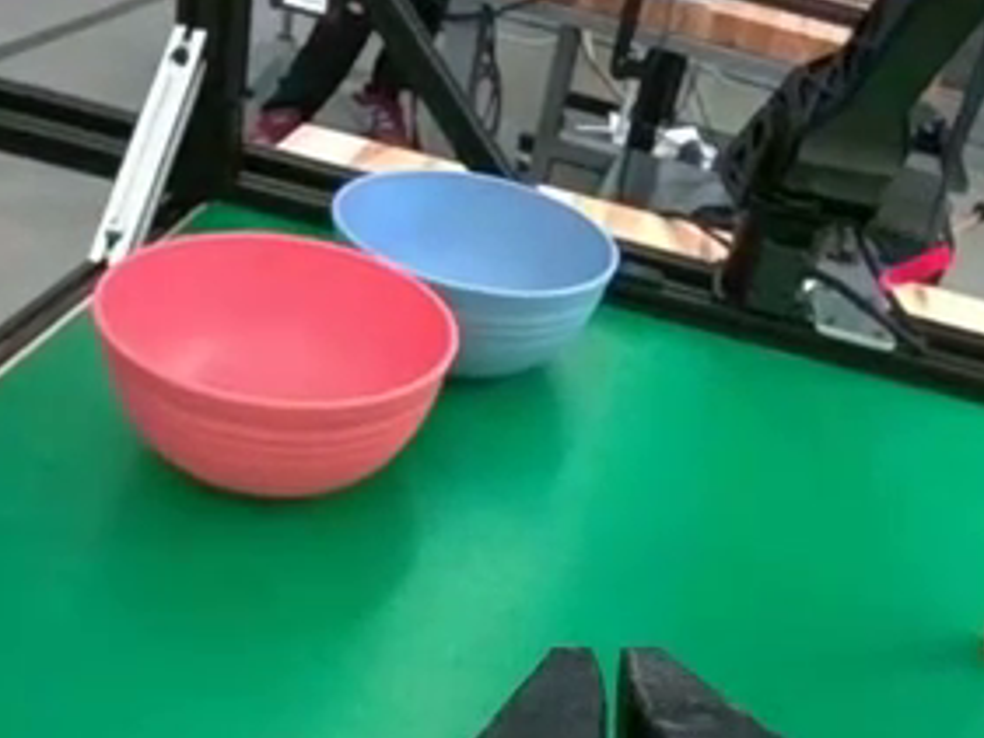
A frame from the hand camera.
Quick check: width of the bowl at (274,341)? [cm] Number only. 14.9
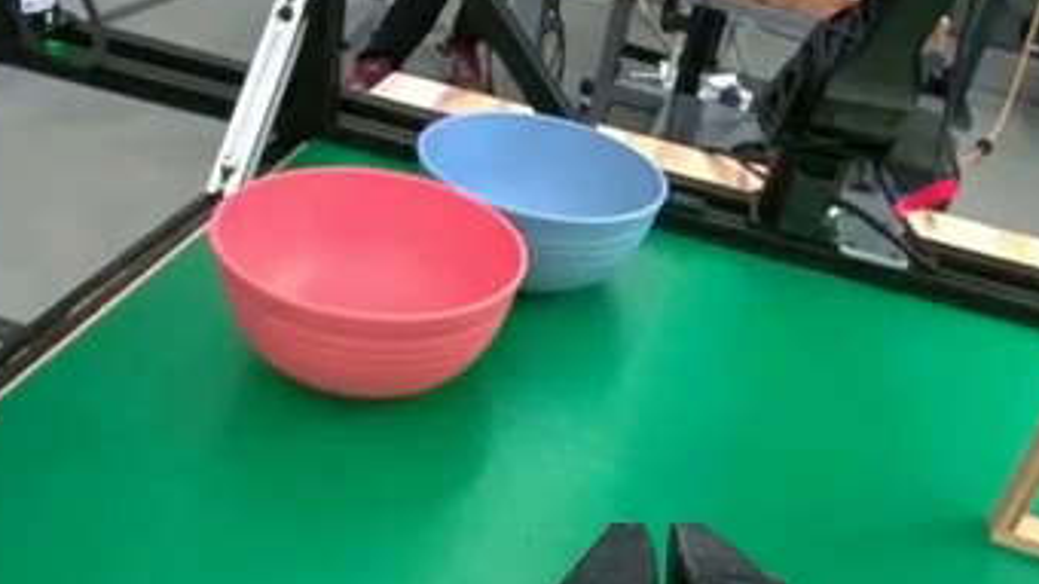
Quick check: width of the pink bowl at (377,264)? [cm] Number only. 14.7
